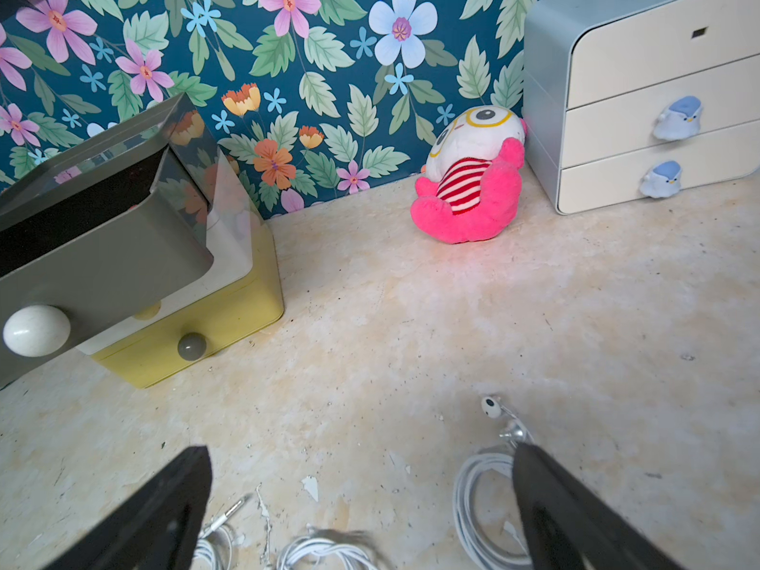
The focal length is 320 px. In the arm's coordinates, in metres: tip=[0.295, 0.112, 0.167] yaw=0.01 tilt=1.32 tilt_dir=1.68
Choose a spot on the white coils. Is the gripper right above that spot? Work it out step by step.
White coils: pixel (475, 502)
Going straight down, the gripper lands at: (446, 567)
Error right in the picture ≈ 0.025 m
Error up in the picture ≈ 0.030 m
Picture right, in the arm's axes = (cos(yaw), sin(yaw)) = (cos(0.01), sin(0.01)) = (1.000, 0.010)
Picture up, in the arm's axes = (-sin(yaw), cos(yaw)) = (-0.010, 1.000)
Move = error right × picture right + error up × picture up = 0.025 × (1.000, 0.010) + 0.030 × (-0.010, 1.000) = (0.025, 0.030) m
Goal = tip + move = (0.295, 0.112) + (0.025, 0.030) = (0.320, 0.142) m
Distance to move = √(0.025² + 0.030²) = 0.039 m
Lined up (within 0.02 m)? 0.039 ≥ 0.02, so no
